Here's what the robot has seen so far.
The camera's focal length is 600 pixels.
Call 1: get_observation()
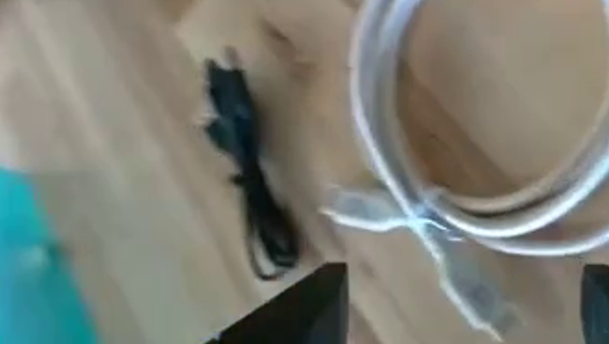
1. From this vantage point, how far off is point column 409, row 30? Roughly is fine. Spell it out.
twenty-nine centimetres
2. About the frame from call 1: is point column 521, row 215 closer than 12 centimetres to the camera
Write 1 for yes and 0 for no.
0
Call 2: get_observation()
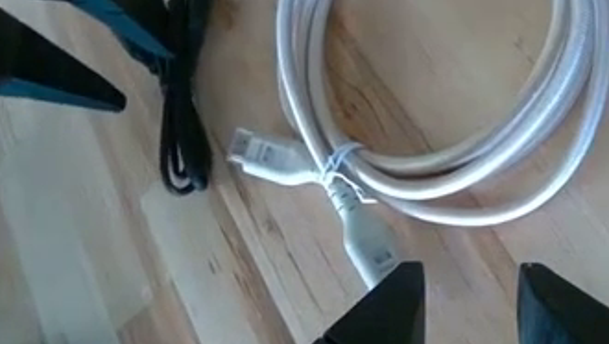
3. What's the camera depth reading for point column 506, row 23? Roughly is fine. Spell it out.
twenty-three centimetres
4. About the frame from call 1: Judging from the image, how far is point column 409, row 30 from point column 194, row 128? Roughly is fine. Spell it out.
fifteen centimetres
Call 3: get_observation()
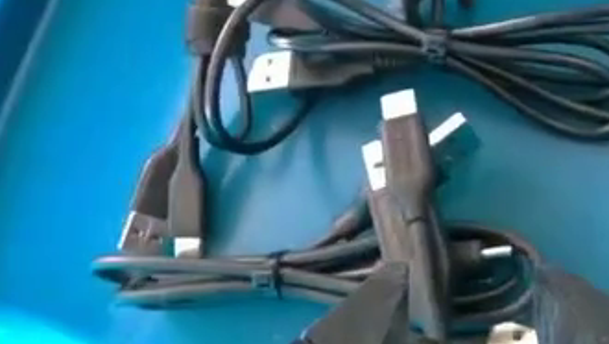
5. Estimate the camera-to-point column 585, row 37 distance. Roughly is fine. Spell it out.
fifteen centimetres
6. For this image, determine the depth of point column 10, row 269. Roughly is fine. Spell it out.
twenty-one centimetres
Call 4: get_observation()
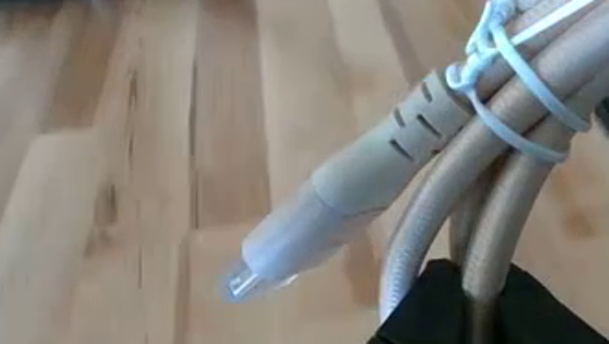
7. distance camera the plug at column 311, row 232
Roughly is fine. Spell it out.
ten centimetres
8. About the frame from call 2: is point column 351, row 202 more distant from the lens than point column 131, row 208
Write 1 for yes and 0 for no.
0
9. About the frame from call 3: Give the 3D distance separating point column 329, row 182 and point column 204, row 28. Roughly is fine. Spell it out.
five centimetres
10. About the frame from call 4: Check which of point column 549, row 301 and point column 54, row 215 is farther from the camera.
point column 54, row 215
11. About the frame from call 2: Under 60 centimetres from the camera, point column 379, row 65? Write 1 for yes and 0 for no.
1
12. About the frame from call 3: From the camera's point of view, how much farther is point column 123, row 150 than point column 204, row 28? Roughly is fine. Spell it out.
three centimetres
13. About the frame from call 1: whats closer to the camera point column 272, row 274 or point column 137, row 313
point column 272, row 274
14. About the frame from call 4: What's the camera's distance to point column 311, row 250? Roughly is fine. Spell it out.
ten centimetres
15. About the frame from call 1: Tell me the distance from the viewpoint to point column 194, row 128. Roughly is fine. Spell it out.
thirty-eight centimetres
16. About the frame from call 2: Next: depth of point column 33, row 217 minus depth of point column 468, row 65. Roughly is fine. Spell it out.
thirteen centimetres
